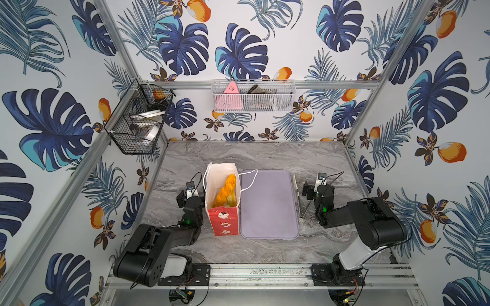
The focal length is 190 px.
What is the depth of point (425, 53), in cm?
73.1
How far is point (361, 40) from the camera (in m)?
0.812
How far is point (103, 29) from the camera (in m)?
0.745
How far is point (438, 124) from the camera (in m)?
0.672
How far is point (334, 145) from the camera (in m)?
1.217
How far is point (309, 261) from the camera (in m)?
0.797
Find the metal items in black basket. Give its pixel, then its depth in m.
(145, 125), 0.834 m
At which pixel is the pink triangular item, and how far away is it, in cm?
(230, 100), 88.5 cm
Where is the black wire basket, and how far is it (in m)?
(136, 125), 0.825 m
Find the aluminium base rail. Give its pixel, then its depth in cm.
(223, 275), 77.2 cm
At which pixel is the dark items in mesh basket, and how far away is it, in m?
(257, 98), 0.960 m
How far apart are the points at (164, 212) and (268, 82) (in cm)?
82.5
